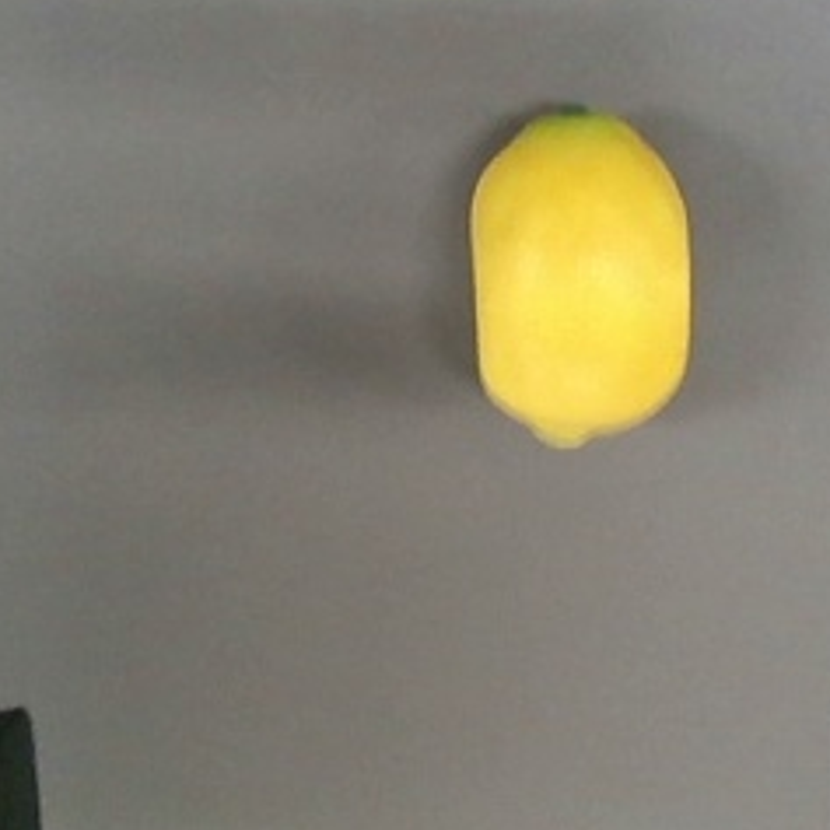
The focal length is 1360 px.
Physically, the lemon is about 8.6 cm in length.
To fit around the lemon, the fingers should spread 5.4 cm.
Along the camera's viewing axis, the lemon is 33.8 cm out.
